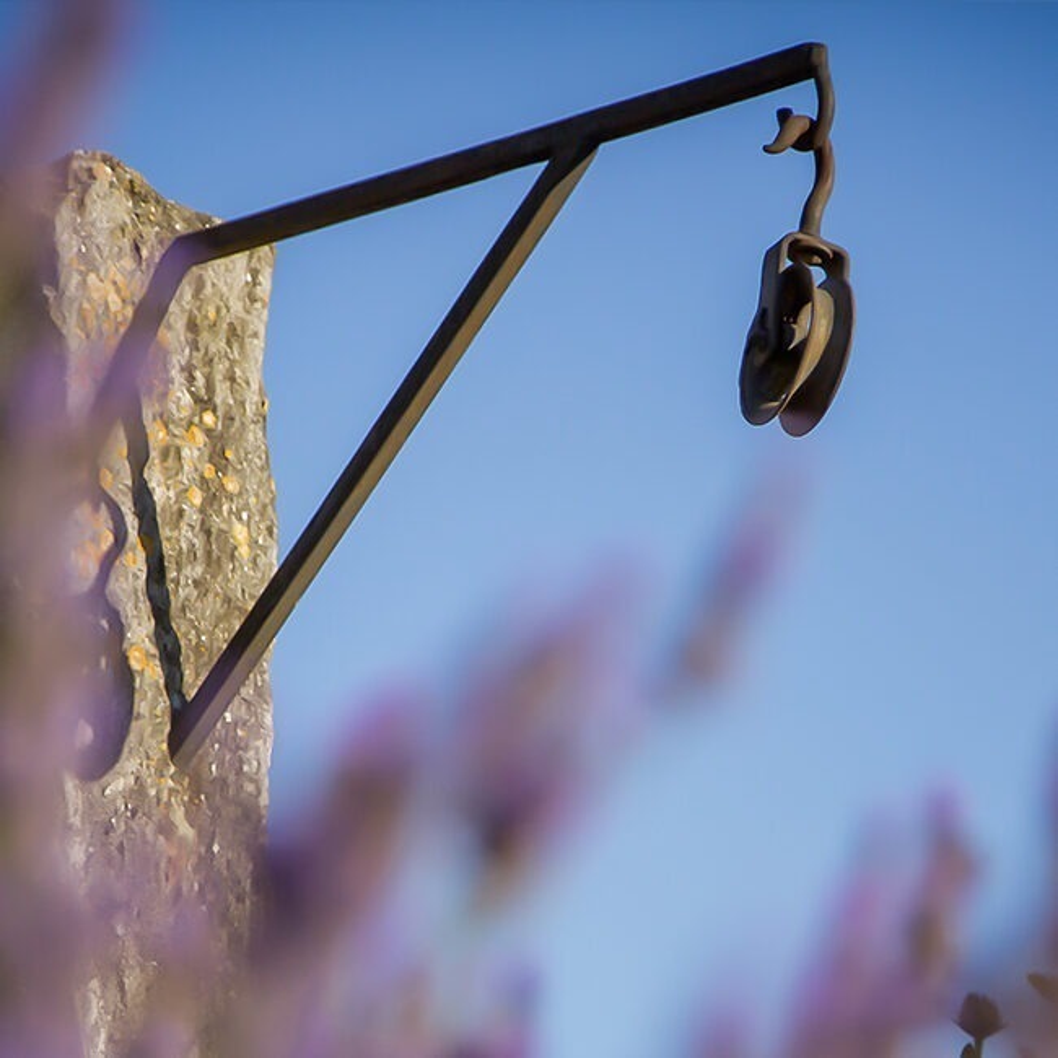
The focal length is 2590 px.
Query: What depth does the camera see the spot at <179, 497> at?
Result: 2.59 meters.
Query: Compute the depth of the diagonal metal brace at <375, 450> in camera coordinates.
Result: 2.46 meters.
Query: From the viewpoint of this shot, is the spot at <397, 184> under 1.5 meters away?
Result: No.
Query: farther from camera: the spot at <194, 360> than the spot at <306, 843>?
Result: Yes.
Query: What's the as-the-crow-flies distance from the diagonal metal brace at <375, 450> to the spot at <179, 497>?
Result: 0.25 meters.
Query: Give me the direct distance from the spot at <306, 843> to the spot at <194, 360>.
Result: 0.94 meters.
